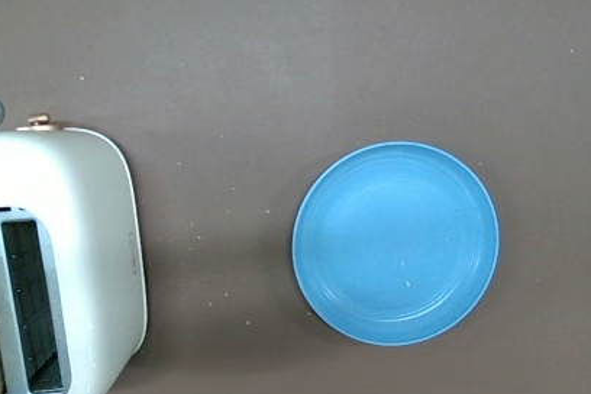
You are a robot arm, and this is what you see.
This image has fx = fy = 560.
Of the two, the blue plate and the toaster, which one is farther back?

blue plate

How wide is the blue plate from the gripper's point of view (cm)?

19.7

